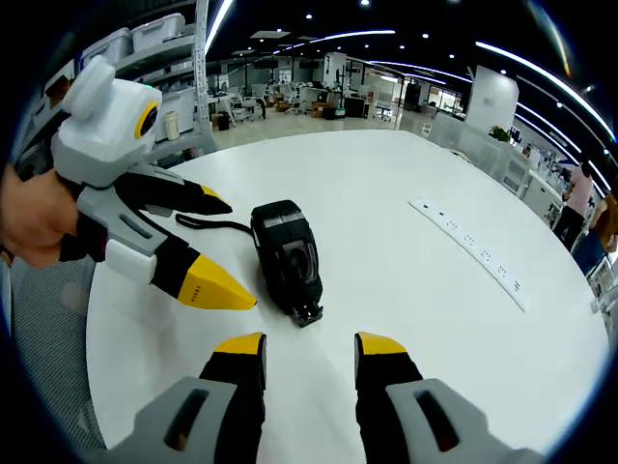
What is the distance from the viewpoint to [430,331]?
0.176 m

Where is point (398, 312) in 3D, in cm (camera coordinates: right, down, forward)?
(9.0, 7.7, 19.4)

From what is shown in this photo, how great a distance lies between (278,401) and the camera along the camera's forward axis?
0.422ft

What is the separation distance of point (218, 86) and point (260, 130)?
8.653 feet

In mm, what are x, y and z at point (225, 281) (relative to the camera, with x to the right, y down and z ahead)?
(-52, 25, 111)

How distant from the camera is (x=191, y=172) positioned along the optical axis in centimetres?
41.1

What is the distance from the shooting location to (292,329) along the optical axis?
0.589 ft

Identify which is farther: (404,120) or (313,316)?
(404,120)

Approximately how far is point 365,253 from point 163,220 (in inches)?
12.90

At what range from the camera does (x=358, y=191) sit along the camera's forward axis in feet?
1.178

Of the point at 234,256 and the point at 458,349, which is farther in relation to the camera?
the point at 234,256

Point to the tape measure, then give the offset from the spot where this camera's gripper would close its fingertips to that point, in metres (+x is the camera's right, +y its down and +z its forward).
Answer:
(288,253), offset (-0.023, -0.051, 0.033)

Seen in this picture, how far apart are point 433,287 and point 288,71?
21.324ft

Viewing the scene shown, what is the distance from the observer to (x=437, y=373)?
0.141 m

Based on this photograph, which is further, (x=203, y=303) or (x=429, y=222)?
(x=429, y=222)

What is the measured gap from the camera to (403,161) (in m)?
0.498

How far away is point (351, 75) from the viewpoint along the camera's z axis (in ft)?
13.955

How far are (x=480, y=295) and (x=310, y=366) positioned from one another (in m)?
0.239
